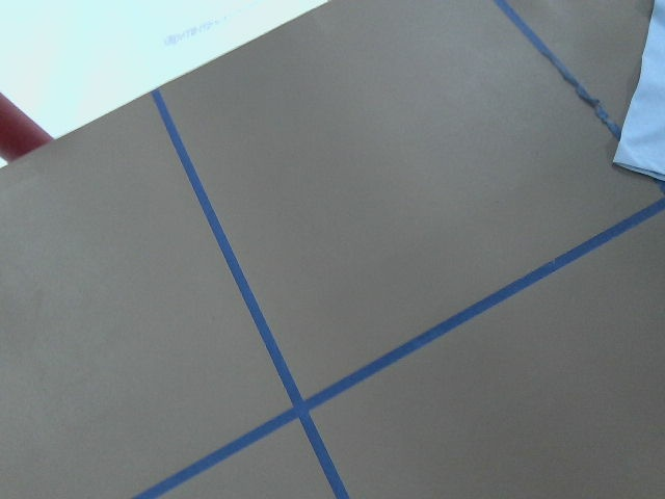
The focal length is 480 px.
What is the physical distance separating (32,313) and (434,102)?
1.552ft

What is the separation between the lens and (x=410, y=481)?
0.40m

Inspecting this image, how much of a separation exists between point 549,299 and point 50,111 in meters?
0.72

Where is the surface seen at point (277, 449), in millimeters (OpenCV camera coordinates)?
(-48, 172, 421)

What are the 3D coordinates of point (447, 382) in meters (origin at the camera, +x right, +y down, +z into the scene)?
(0.100, 0.114, 0.424)

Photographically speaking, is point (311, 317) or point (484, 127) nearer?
point (311, 317)

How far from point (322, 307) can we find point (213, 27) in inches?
20.03

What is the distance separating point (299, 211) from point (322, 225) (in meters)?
0.03

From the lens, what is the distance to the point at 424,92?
1.730ft

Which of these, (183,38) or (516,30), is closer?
(516,30)

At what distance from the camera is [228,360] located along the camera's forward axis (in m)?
0.45

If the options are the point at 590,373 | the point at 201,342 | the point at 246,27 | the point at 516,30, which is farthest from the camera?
the point at 246,27

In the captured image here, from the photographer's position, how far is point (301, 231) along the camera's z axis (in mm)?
488

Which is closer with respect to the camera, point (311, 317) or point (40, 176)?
point (311, 317)

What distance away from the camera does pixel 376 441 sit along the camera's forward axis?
414 millimetres

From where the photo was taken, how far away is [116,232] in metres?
0.51

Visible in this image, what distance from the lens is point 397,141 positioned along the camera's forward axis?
20.09 inches

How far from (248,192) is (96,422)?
0.866 ft

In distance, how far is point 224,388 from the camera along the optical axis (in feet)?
1.46

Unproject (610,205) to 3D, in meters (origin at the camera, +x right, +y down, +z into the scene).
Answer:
(0.265, -0.045, 0.461)

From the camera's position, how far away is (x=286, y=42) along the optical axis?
22.54 inches

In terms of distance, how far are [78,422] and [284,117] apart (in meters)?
0.37

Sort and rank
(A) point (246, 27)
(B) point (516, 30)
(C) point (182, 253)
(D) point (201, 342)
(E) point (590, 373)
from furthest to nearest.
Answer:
(A) point (246, 27) > (B) point (516, 30) > (C) point (182, 253) > (D) point (201, 342) > (E) point (590, 373)
